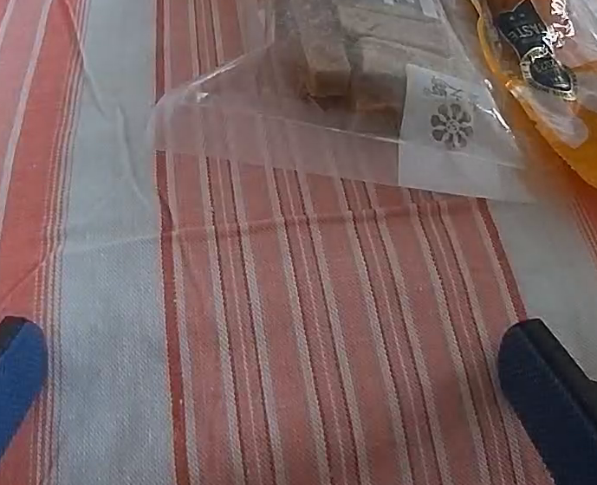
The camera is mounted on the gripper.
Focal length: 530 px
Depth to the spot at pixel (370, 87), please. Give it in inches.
5.3 in.
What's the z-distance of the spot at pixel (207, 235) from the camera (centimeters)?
13.2 cm.
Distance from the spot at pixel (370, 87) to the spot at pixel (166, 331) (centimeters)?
8.0 cm.
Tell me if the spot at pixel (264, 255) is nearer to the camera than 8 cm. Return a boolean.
False
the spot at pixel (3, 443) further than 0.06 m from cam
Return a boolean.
True
